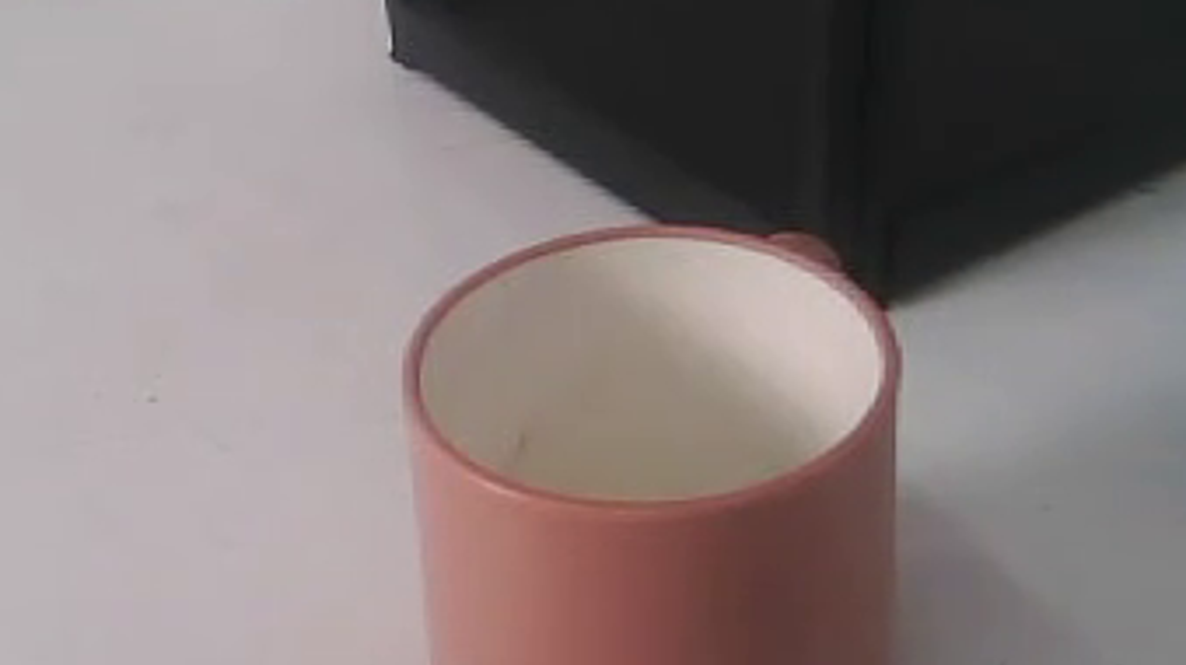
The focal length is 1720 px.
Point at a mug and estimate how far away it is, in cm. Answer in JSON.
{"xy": [659, 544], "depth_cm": 25.0}
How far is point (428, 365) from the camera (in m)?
0.29
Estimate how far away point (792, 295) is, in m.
0.29
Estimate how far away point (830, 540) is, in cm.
26.0
